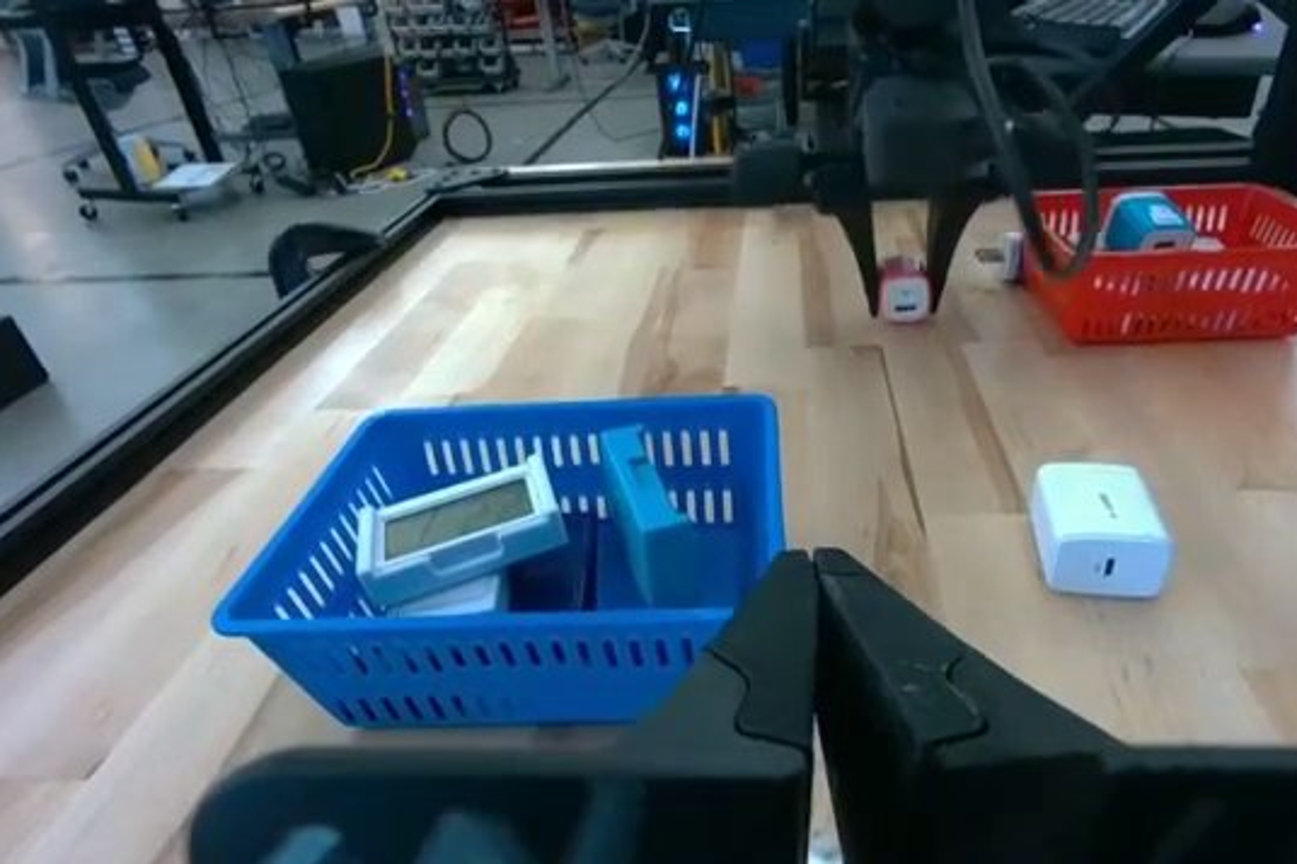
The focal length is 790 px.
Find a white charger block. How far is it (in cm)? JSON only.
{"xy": [1102, 536], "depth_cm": 26.3}
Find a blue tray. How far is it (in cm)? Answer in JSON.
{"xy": [569, 666], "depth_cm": 21.2}
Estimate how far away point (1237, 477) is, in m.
0.327
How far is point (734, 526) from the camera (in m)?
0.307
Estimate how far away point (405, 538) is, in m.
0.245
